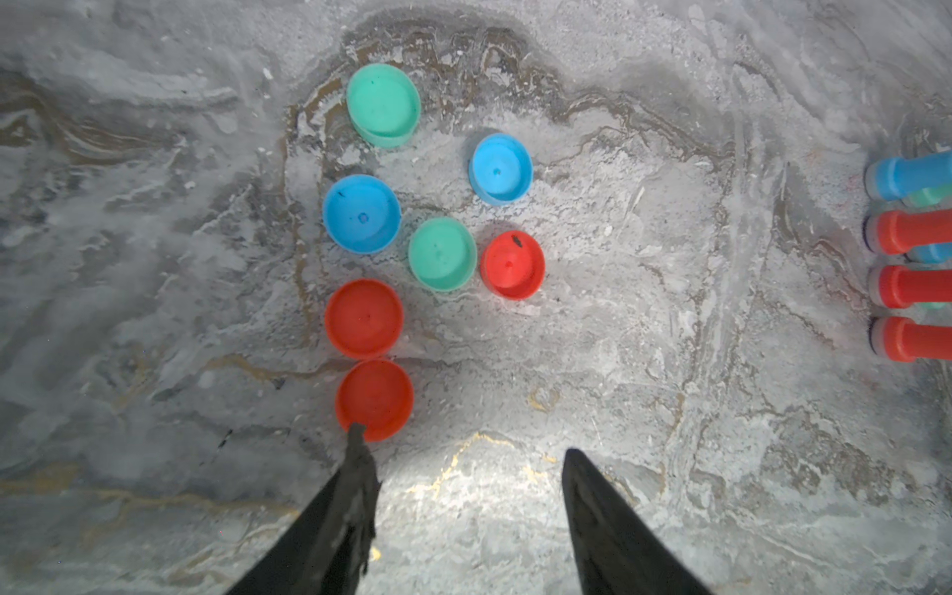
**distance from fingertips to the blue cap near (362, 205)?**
9.0 centimetres

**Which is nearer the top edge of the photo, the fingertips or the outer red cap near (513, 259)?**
the outer red cap near (513, 259)

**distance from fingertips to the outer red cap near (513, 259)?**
7.6 centimetres

